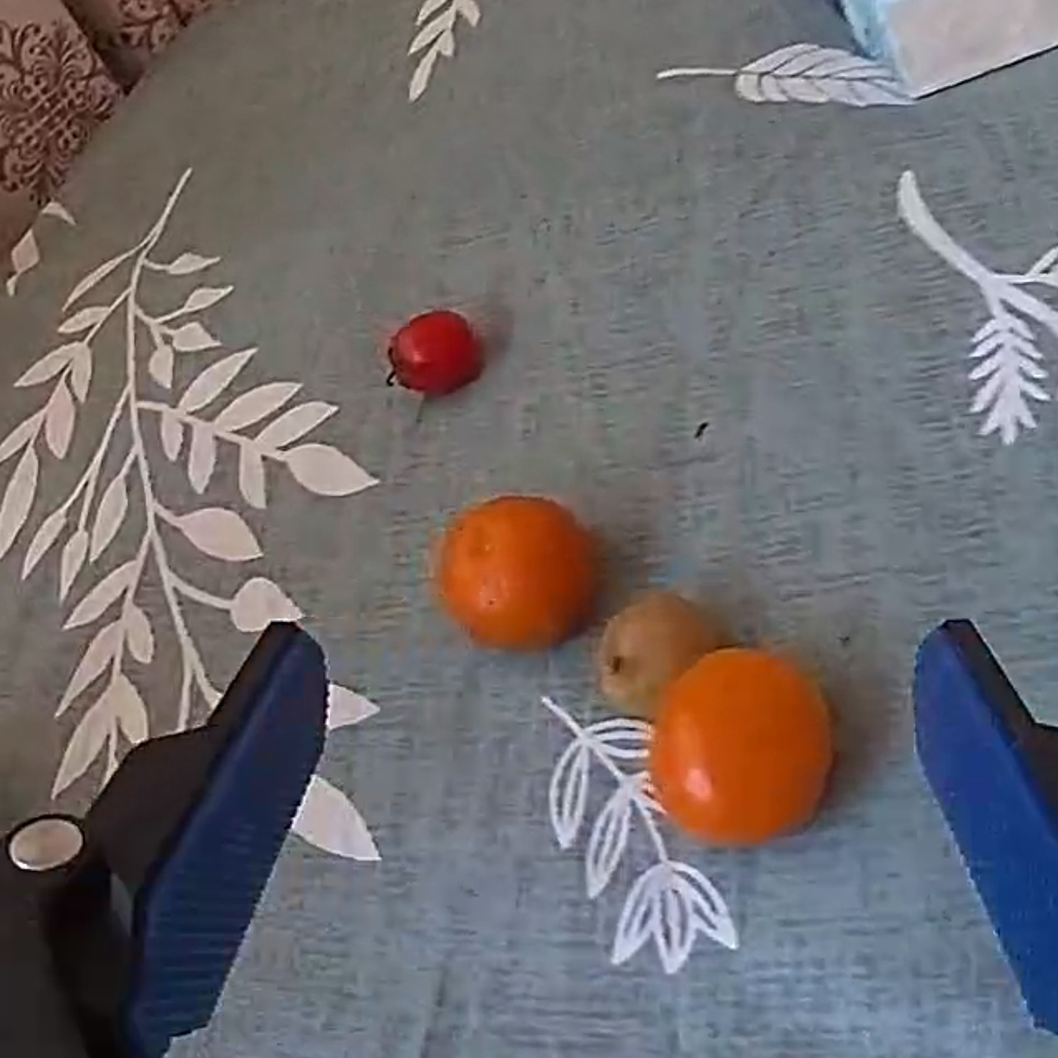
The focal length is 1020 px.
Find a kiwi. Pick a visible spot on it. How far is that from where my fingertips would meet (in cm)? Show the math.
Where the fingertips would meet: at (618, 661), depth ≈ 12.9 cm
Kiwi: at (657, 644), depth ≈ 21.8 cm
Ahead = object depth - fingertip depth = 21.8 - 12.9 = 8.9 cm
Right of the fingertips ≈ 0.9 cm
Down from the fingertips ≈ 2.1 cm
Total distance = √(ahead² + right² + down²) = √(8.9² + 0.9² + 2.1²) = 9.2 cm
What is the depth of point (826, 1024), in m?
0.168
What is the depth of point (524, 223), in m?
0.365
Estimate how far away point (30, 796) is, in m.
0.268
